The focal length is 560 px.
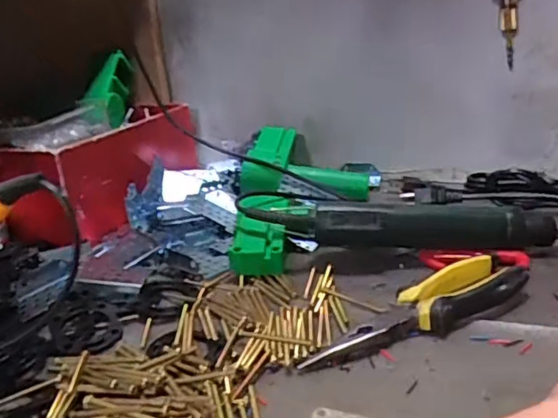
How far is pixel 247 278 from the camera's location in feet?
1.640

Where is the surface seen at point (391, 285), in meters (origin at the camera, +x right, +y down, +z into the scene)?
(0.097, 0.066, 0.480)

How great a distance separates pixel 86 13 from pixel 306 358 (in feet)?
2.110

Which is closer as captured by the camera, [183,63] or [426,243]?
[426,243]

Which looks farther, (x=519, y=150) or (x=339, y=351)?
(x=519, y=150)

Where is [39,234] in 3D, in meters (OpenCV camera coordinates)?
(-0.264, 0.028, 0.618)

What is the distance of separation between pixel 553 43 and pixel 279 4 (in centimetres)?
33.2

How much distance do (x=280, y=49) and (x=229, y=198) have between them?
0.677 ft

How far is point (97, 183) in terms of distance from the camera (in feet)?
2.033

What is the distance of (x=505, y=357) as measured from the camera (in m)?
0.366

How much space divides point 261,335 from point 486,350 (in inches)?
6.08

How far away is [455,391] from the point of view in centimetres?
33.5

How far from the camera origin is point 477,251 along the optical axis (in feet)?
1.641

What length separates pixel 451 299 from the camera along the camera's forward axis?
1.315 ft

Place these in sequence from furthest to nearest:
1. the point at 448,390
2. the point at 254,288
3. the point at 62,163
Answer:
the point at 62,163
the point at 254,288
the point at 448,390

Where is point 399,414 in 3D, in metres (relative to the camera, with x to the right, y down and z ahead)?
(0.068, 0.117, 0.316)

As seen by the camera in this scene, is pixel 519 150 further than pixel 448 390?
Yes

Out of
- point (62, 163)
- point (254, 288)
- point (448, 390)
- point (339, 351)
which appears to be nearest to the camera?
point (448, 390)

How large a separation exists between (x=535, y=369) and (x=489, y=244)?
17.2 cm

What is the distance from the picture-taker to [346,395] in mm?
338

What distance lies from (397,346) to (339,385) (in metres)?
0.059

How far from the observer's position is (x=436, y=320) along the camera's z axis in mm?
394

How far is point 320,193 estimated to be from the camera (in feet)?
2.123
